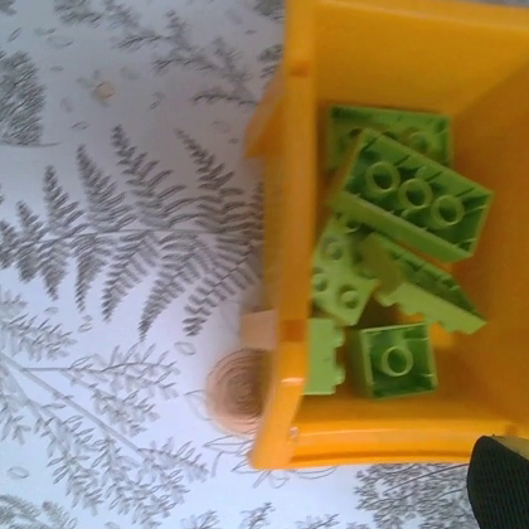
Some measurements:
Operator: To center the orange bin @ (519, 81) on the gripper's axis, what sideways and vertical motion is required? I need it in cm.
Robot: Aligning the claw with the orange bin @ (519, 81) in the tool frame takes 12.5 centimetres to the right and 5.9 centimetres up.
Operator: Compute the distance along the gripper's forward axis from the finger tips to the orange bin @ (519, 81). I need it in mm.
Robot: Moving straight along its axis, the tool tip reaches the level of the orange bin @ (519, 81) after 153 millimetres.
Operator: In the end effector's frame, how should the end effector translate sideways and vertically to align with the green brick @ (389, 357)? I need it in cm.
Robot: In the gripper frame, pointing the fingers straight at the green brick @ (389, 357) calls for a shift of 7.5 centimetres to the right and 5.5 centimetres down.
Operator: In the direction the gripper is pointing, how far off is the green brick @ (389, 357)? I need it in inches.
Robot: The along-axis distance from the fingertips to the green brick @ (389, 357) works out to 4.5 inches.
